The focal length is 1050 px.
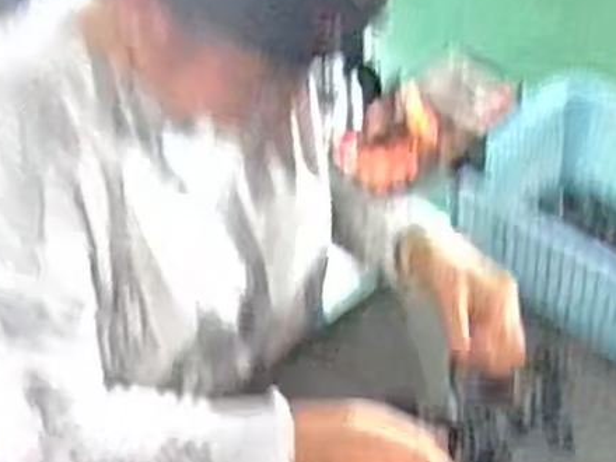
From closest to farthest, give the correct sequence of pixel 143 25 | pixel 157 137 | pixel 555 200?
pixel 143 25, pixel 157 137, pixel 555 200

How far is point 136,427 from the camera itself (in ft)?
2.642

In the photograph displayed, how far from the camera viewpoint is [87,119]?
2.599ft

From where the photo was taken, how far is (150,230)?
0.844 m

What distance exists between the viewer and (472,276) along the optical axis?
35.05 inches

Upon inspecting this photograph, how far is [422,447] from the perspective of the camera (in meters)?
0.783

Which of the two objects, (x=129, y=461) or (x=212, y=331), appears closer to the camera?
(x=129, y=461)

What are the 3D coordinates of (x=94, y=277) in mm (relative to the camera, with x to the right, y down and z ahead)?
(-161, 36, 813)

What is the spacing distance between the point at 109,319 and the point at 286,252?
171mm

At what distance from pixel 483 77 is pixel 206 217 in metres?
0.267

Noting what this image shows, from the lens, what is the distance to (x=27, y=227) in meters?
0.772

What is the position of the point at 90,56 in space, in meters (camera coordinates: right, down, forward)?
(-0.160, -0.128, 0.794)

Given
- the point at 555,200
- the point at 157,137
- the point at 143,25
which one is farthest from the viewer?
the point at 555,200

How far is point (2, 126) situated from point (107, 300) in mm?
153

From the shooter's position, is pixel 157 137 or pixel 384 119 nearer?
pixel 384 119

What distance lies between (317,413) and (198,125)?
0.855ft

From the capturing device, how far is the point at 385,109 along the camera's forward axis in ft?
2.527

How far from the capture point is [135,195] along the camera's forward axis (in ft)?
2.729

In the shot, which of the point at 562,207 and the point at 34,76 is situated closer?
the point at 34,76

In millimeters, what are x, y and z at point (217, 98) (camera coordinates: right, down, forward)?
(-67, -98, 791)

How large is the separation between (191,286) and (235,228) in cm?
7.5

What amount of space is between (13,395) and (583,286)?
0.532 meters

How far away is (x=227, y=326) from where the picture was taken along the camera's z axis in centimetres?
88.4
